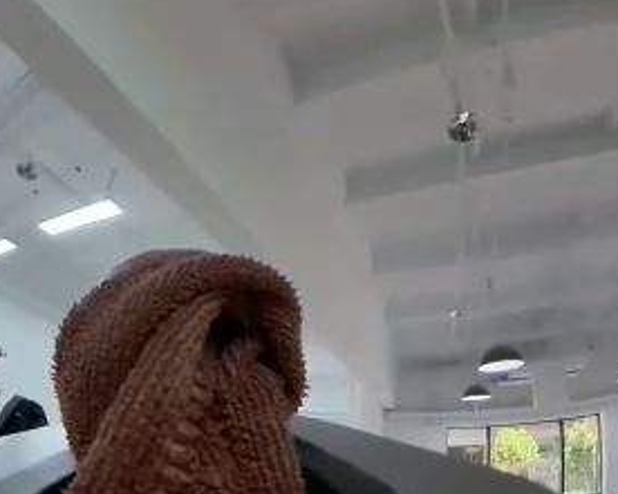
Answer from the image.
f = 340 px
Would you say the point at (70, 83) or the point at (370, 273) is farther from the camera? Tell me briefly.
The point at (370, 273) is further away.
Would you say the point at (166, 68) or the point at (448, 213) is farther from the camera? Tell me briefly.
The point at (448, 213) is further away.
Would you say the point at (178, 191) or the point at (397, 182) is farther from the camera? Tell me briefly.
The point at (397, 182) is further away.
What's the depth to the point at (431, 206)? Tell me briefly.
It's 4.10 m away.
distance from the point at (370, 273) to the point at (178, 191)? Tell me briefly.
Roughly 4.10 m in a straight line.
